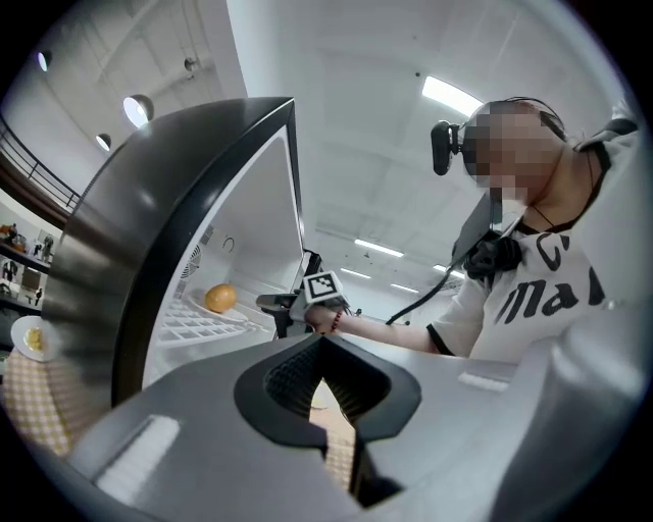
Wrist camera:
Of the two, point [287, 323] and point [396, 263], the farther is point [396, 263].
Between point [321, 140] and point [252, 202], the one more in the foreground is point [252, 202].
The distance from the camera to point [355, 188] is 3.2m.
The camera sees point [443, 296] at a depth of 5.2m.
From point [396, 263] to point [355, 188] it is 3.5m.
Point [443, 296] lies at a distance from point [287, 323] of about 7.1m.
